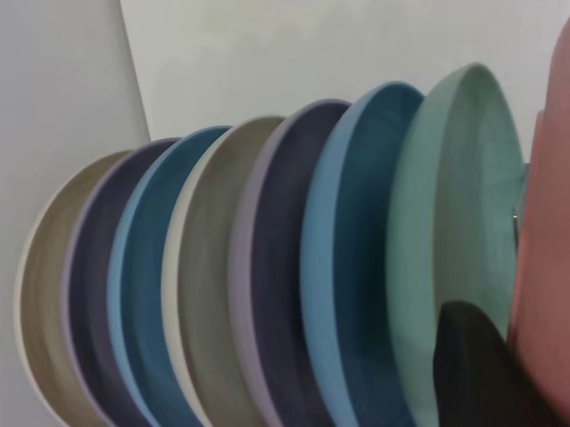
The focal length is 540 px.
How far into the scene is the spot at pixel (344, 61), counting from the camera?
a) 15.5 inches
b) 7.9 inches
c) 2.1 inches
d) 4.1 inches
a)
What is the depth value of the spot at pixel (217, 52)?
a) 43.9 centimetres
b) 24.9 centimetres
a)
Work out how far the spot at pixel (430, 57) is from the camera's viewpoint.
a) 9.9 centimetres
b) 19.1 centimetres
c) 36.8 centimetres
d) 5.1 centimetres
c)
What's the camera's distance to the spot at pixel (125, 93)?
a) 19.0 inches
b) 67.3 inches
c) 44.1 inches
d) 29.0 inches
a)
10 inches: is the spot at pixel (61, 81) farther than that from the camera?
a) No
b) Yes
b)
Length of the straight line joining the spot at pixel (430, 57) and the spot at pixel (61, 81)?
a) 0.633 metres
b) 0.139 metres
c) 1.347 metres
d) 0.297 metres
d)
